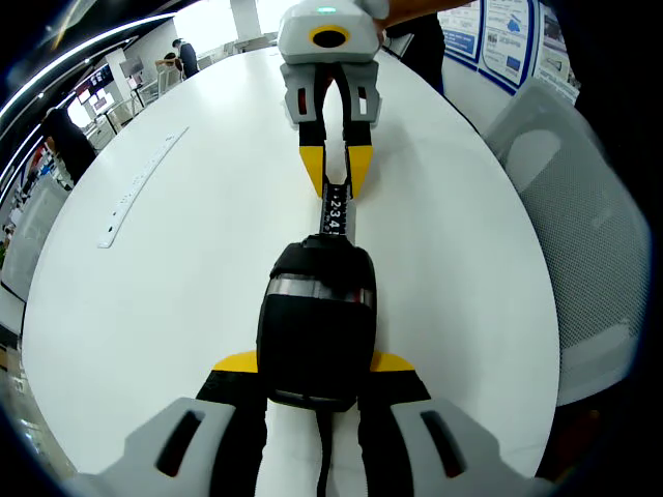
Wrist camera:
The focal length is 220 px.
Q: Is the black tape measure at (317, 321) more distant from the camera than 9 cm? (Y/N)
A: N
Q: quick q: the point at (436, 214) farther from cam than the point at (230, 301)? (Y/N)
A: Y
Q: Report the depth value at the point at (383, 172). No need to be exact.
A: 23 cm
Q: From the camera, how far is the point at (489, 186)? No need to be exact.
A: 22 cm
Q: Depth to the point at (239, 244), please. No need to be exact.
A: 18 cm
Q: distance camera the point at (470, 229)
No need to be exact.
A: 19 cm
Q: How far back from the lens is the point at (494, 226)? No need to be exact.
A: 19 cm
